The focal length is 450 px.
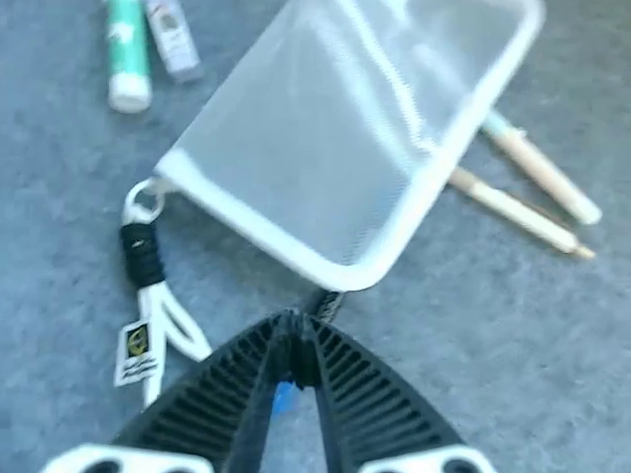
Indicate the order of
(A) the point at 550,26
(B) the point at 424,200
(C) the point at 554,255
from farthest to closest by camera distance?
1. (A) the point at 550,26
2. (C) the point at 554,255
3. (B) the point at 424,200

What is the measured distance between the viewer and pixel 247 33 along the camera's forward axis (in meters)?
0.258

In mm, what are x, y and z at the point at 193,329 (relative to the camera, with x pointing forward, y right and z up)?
(221, -59, -46)

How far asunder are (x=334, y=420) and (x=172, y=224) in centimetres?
17.3

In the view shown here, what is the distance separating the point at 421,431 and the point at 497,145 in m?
0.215

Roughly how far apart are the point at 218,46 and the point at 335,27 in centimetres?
6.9

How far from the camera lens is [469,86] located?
0.865 ft

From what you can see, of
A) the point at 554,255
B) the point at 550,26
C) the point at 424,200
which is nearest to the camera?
the point at 424,200

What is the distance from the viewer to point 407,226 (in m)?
0.216

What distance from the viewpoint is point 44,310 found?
22.2cm

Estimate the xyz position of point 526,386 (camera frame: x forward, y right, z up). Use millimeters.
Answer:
(235, 112, -79)

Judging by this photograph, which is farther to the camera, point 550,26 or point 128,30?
point 550,26

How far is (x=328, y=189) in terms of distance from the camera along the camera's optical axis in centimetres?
24.4

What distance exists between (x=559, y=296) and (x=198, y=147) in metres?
0.213

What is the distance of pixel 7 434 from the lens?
21.1 centimetres

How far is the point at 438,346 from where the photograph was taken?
0.234 meters

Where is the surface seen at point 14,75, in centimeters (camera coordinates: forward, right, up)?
(24.3, -16.1, 8.6)

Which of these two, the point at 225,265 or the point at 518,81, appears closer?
the point at 225,265

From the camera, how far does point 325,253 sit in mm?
237

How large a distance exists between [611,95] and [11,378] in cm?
36.7

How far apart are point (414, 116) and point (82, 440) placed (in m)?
0.239

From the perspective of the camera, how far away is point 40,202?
0.758 ft

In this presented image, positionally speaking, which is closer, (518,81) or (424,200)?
(424,200)
